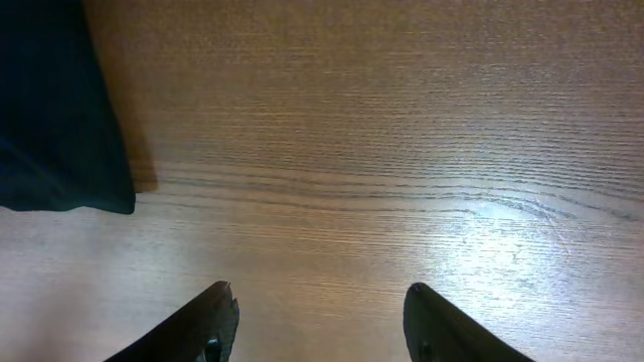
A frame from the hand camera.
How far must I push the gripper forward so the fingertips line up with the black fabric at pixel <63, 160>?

14.3 centimetres

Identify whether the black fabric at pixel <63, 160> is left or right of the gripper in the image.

Left

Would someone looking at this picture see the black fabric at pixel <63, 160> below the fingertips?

No

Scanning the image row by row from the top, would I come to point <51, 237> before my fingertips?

Yes

